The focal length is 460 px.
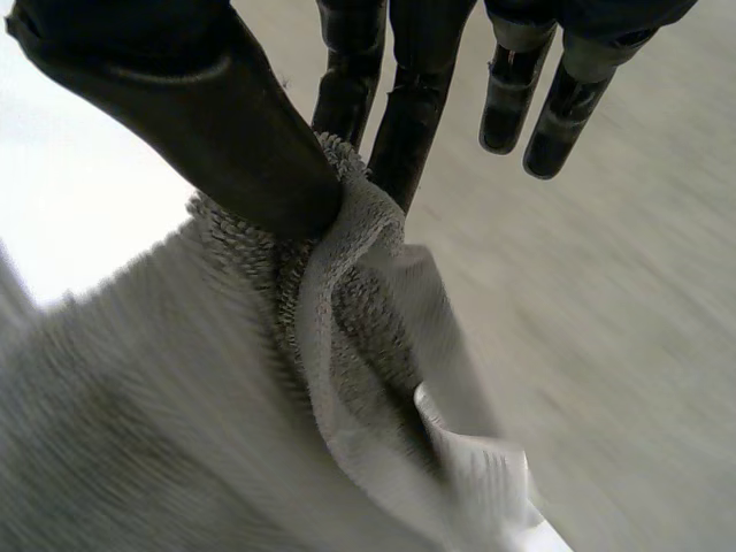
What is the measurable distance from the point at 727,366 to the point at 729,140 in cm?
23.8

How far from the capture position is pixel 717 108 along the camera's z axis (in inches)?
18.69

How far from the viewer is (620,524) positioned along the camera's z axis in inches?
20.90

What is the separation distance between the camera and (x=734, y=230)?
471 millimetres

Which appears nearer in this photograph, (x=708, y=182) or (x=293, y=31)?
(x=708, y=182)

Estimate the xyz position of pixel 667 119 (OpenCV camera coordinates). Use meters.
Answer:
(0.335, -0.169, 0.496)

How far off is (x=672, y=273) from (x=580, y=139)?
7.23 inches

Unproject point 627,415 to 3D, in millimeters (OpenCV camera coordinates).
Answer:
(307, 167, 523)

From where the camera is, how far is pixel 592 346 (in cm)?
53.8

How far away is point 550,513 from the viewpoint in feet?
1.86

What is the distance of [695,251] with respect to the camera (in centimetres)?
48.8

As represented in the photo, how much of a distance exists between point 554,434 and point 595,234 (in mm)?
251

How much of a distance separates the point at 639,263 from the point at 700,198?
9.0cm

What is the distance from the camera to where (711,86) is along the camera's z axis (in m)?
0.48

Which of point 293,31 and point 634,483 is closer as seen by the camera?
point 634,483

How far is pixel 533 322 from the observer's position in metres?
0.57

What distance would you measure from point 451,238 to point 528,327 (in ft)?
0.50

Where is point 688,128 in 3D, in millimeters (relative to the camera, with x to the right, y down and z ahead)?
(352, -157, 487)

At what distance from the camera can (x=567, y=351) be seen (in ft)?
1.81

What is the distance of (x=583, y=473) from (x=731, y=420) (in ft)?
0.55
